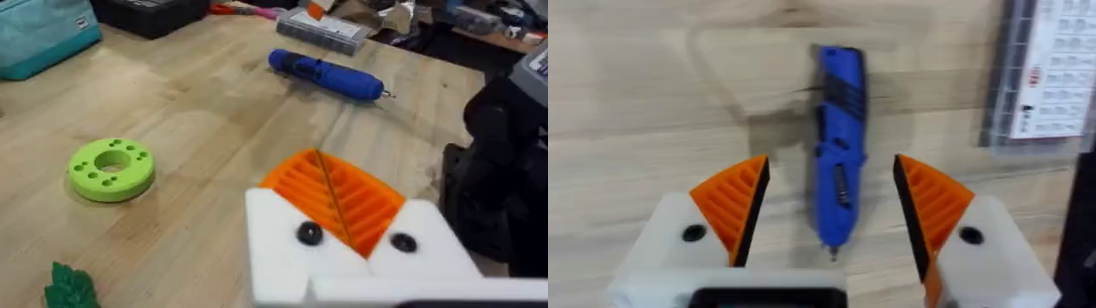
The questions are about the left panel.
A ruler laid along the blue cylindrical electric screwdriver located at <326, 74> would read about 23 centimeters.
A grasp on the blue cylindrical electric screwdriver located at <326, 74> requires a jaw opening of about 4 centimeters.
Measured from the camera, the closer of the pale wooden table located at <202, 125> and the black case located at <153, 4> is the pale wooden table.
In camera coordinates, the teal zipped fabric pouch located at <32, 28> has a depth of 54 centimeters.
